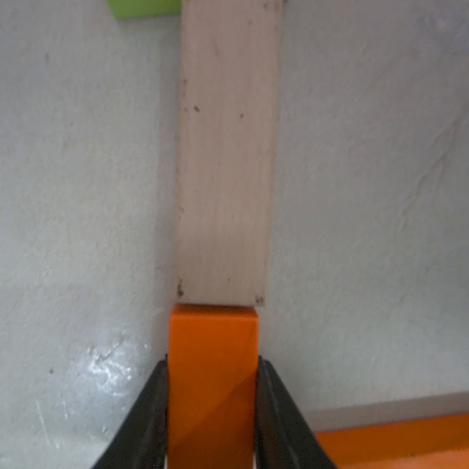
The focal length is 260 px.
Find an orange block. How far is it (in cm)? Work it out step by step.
Position in the image: (213, 341)
Edge pixels: (169, 386), (255, 388)
Size in the image = √((255 - 169)² + (388 - 386)²) = 86 px
True size ≈ 2.7 cm
Depth = focal length × true size / size in the image = 260 × 2.7 / 86 = 8.2 cm
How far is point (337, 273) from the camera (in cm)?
9.8
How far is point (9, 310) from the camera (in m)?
0.10
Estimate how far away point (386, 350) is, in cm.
10.0
